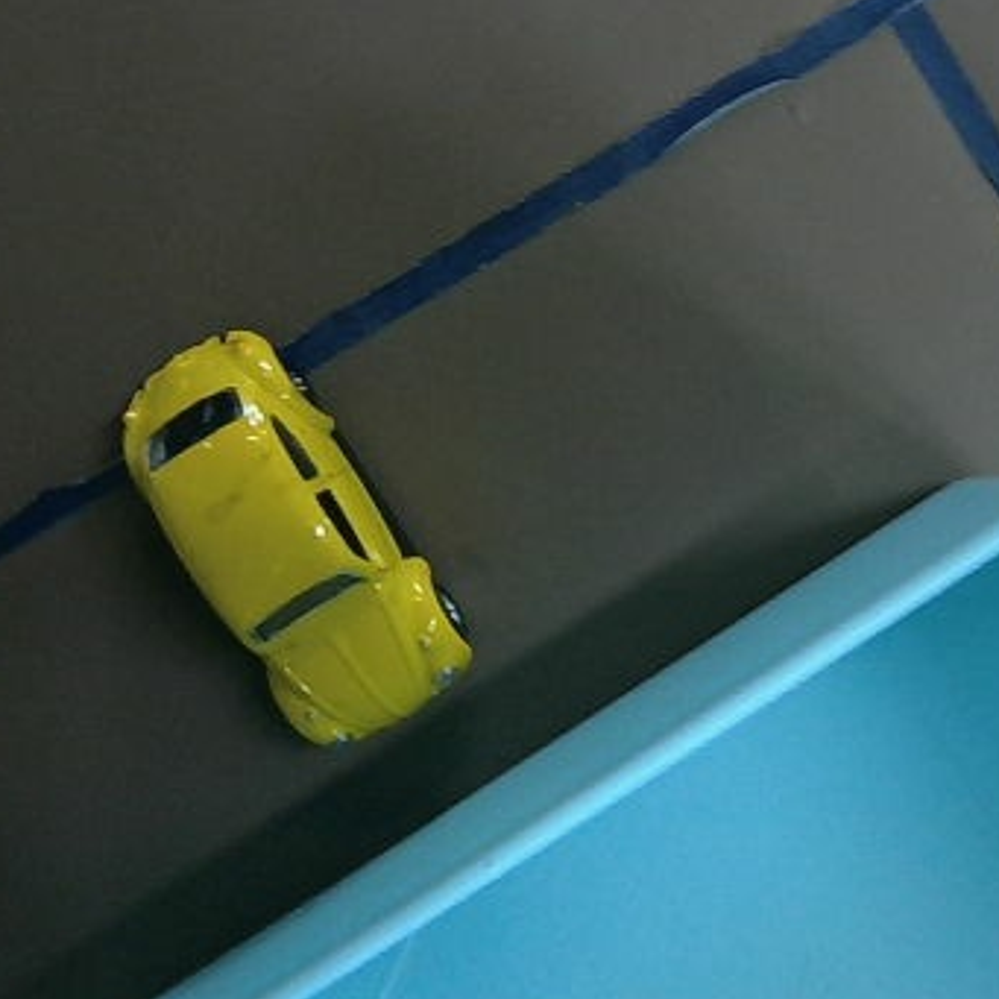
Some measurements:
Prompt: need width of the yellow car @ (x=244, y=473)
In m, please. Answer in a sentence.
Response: The yellow car @ (x=244, y=473) is roughly 0.046 m across.

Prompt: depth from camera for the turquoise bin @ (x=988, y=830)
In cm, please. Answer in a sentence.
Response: The range from the camera to the turquoise bin @ (x=988, y=830) is 35.8 cm.

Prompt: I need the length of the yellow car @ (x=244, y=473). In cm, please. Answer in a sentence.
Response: Physically, the yellow car @ (x=244, y=473) is about 10.4 cm in length.

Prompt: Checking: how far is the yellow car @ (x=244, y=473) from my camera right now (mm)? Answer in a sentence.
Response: The yellow car @ (x=244, y=473) has a depth from the camera of 314 mm.

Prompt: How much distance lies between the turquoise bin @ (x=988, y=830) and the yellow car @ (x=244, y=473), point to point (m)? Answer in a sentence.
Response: The distance from the turquoise bin @ (x=988, y=830) to the yellow car @ (x=244, y=473) is 0.211 m.

